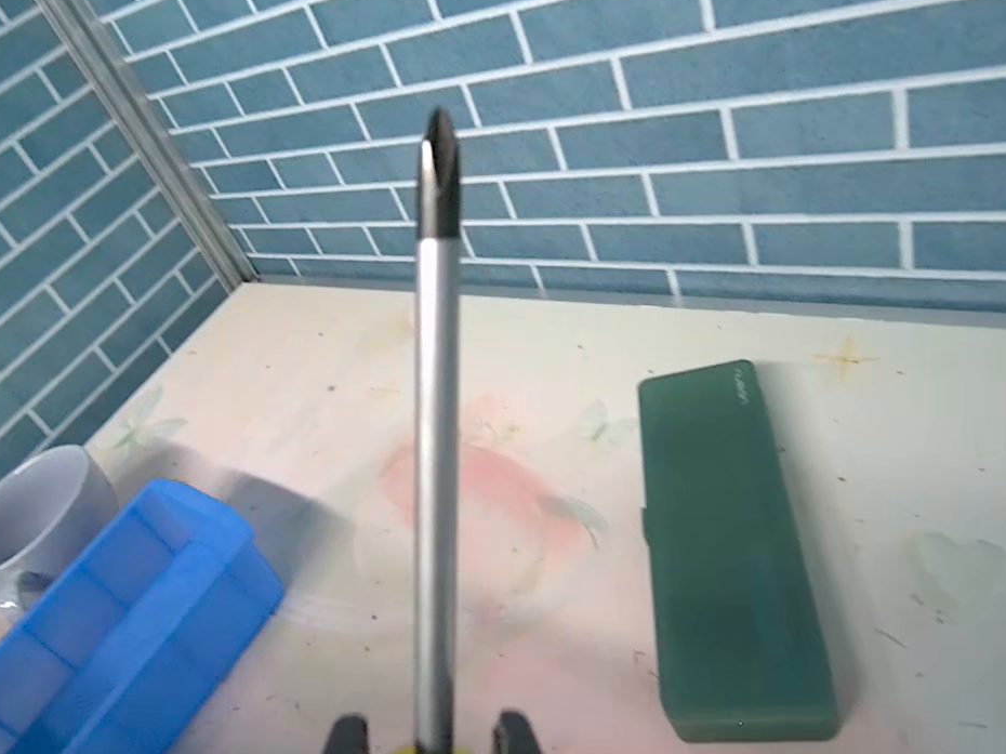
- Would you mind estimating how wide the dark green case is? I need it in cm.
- 6.9 cm
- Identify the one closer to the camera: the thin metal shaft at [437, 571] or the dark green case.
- the thin metal shaft
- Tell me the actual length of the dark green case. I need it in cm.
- 19.5 cm
